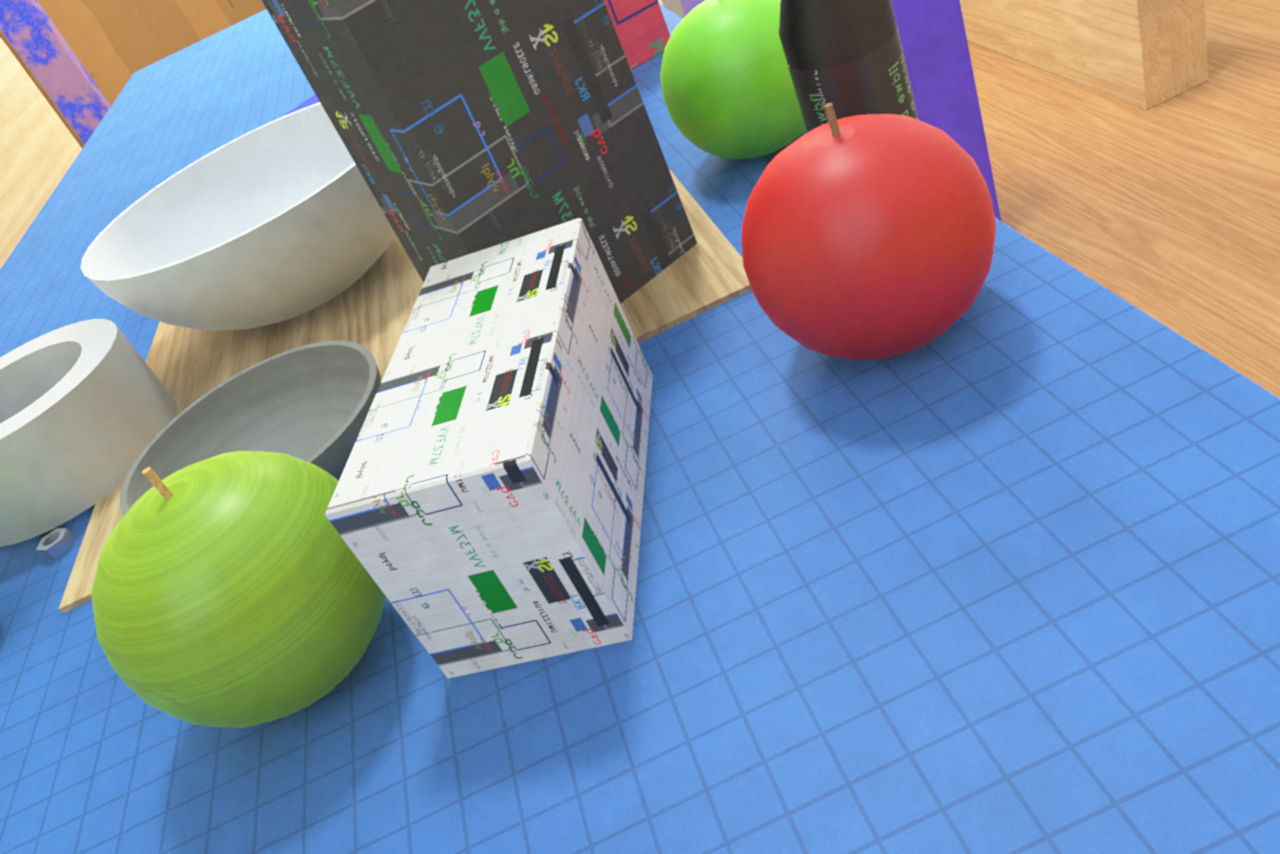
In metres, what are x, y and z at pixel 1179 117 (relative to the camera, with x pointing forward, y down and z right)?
(2.031, -0.602, 1.049)

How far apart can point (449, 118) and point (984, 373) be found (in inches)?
8.00

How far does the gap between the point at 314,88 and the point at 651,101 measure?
27.0 centimetres

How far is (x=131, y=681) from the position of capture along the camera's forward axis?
0.944 feet

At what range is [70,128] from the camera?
8.876 ft

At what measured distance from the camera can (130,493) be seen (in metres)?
0.409

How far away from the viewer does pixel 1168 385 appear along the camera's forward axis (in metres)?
0.293

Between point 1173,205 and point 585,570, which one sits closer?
point 585,570

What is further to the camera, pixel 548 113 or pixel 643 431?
pixel 548 113

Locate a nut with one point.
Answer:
[56,544]

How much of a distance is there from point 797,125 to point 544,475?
0.931 ft

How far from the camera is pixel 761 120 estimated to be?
0.470m

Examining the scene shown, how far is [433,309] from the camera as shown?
33.9cm

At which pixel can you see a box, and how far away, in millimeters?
(506, 459), 256 millimeters

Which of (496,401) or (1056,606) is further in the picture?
(496,401)

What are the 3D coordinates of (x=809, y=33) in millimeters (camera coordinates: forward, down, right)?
(375, -141, 61)

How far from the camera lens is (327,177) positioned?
64.1 centimetres

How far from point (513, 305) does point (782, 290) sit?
0.083 m

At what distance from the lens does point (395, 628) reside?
335mm
